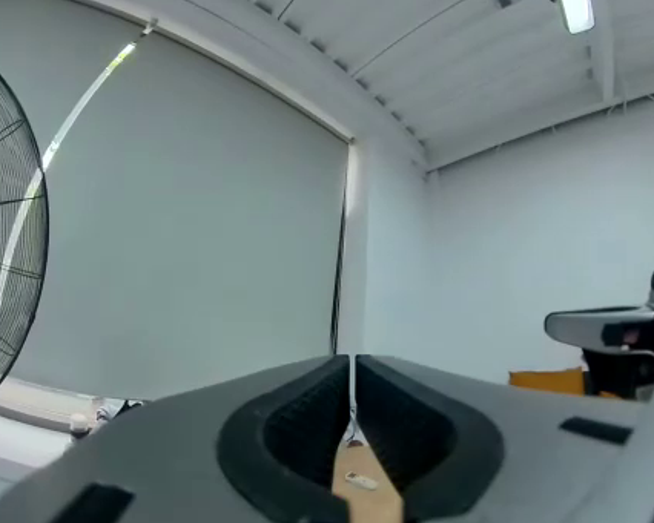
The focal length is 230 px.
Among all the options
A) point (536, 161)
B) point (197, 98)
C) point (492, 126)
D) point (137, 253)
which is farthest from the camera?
point (492, 126)

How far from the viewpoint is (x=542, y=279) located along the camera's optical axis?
1431 mm

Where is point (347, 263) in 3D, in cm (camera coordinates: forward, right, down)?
(166.4, 14.9, 1.2)

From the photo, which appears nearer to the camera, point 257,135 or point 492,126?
point 257,135

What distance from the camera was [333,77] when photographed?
1.461 meters

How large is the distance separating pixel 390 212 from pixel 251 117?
1.265m

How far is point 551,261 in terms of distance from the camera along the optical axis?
139.3 centimetres

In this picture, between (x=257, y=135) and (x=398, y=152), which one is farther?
(x=398, y=152)

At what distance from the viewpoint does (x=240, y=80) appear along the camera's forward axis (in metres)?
1.293

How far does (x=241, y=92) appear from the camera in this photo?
51.09 inches

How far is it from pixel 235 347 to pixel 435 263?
1920 millimetres

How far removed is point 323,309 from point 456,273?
134.2 centimetres

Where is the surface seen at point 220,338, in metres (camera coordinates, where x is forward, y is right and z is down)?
(1.106, -0.536, 0.390)

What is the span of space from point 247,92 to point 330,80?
2.064 ft

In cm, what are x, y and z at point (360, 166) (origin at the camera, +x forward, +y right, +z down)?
(181.0, 27.0, -79.6)

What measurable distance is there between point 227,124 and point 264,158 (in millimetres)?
314

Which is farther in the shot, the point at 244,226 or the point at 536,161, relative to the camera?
the point at 536,161

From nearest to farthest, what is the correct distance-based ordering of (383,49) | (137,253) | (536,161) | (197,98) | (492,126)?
(137,253) < (197,98) < (383,49) < (536,161) < (492,126)

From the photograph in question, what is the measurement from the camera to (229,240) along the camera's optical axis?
3.934 feet

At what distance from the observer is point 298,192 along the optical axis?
153.2 cm

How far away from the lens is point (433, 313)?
6.687ft

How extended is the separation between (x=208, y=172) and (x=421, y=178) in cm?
212.7

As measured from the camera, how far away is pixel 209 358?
1.058m
